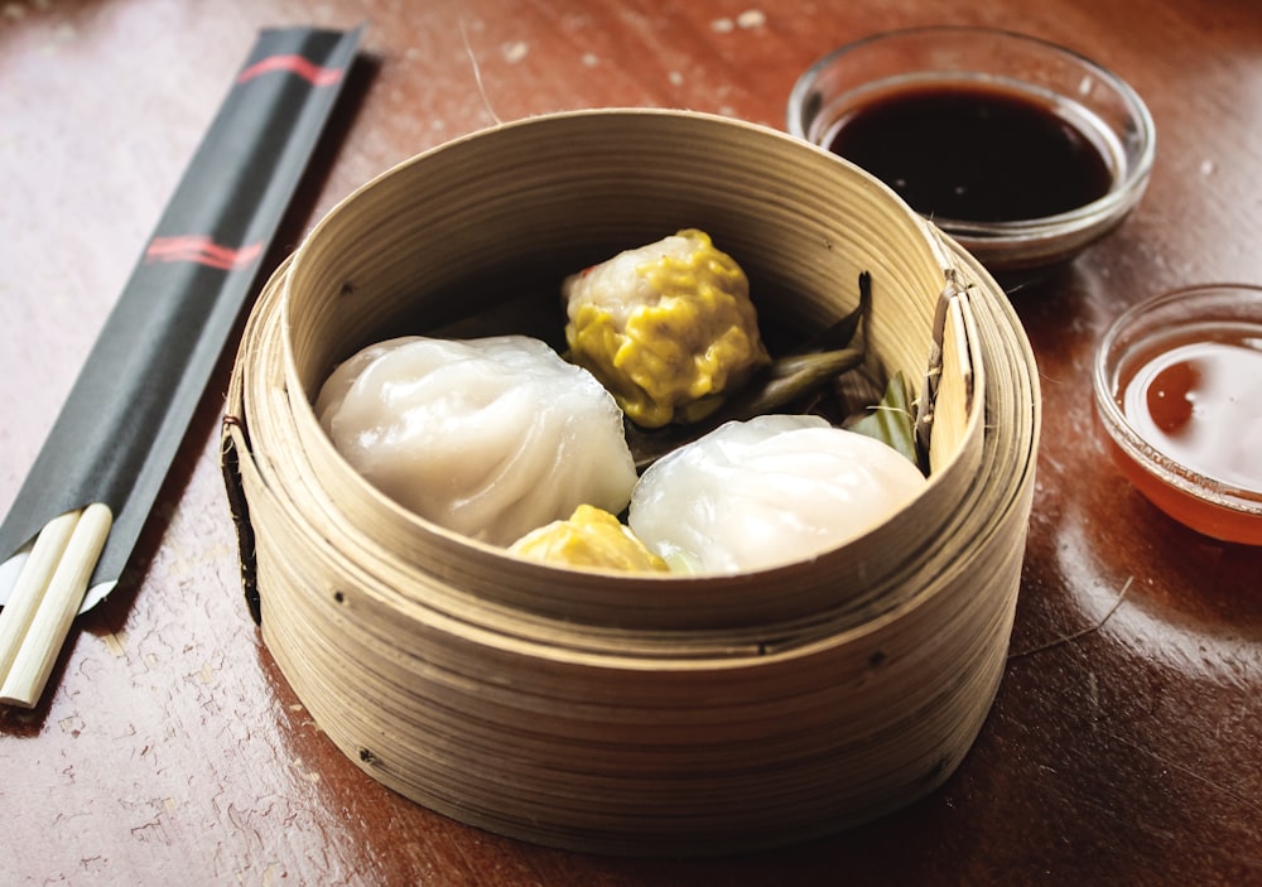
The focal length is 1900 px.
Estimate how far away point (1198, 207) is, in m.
0.443
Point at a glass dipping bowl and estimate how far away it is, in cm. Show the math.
Pixel: (1015, 78)
Edges: (825, 56), (1146, 182)
Span in pixels = √((1146 - 825)² + (182 - 56)²) = 345 px
Physical span ≈ 8.1 cm
Distance = focal length × physical span / span in pixels = 1900 × 8.1 / 345 = 44.6 cm
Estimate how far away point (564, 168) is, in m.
0.360
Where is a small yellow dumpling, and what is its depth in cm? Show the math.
Pixel: (665, 327)
Edges: (567, 304), (766, 352)
Span in pixels = √((766 - 567)² + (352 - 304)²) = 205 px
Physical span ≈ 3.8 cm
Distance = focal length × physical span / span in pixels = 1900 × 3.8 / 205 = 35.2 cm
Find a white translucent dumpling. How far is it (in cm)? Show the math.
Pixel: (480, 432)
Edges: (318, 396), (634, 467)
Span in pixels = √((634 - 318)² + (467 - 396)²) = 324 px
Physical span ≈ 5.6 cm
Distance = focal length × physical span / span in pixels = 1900 × 5.6 / 324 = 32.8 cm
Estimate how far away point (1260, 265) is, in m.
0.427
